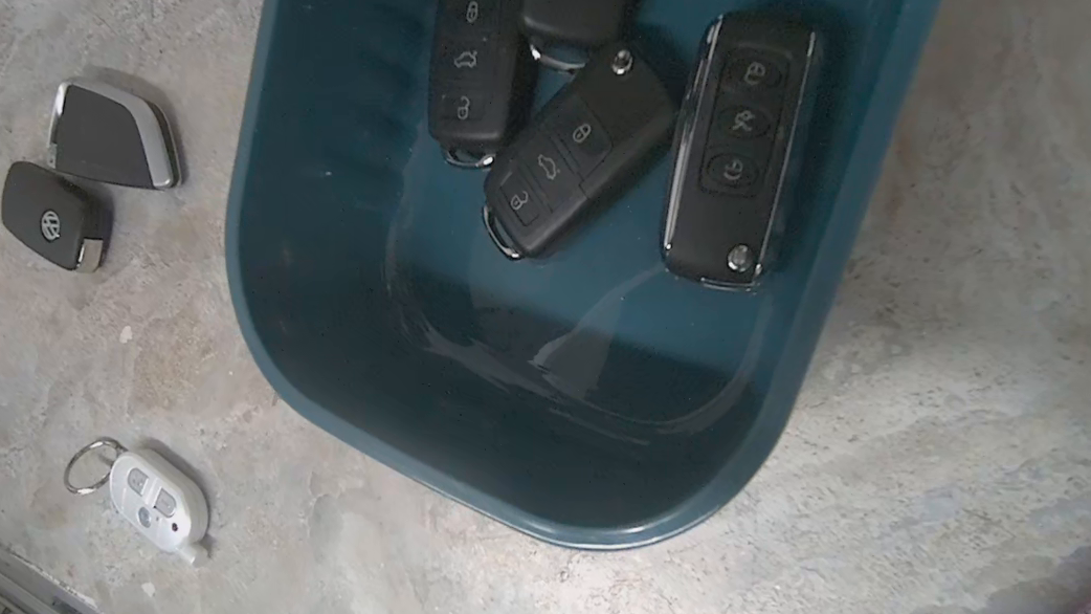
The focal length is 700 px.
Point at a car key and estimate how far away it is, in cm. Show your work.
Position in the image: (761, 53)
Opposite edges: (677, 135), (797, 163)
Apparent size = √((797 - 677)² + (163 - 135)²) = 123 px
Physical size ≈ 3.3 cm
Depth = focal length × physical size / apparent size = 700 × 3.3 / 123 = 18.8 cm
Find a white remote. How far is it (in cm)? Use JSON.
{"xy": [154, 495], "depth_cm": 31.3}
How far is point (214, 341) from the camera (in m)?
0.31
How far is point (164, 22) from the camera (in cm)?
31.6
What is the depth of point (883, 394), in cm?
19.9
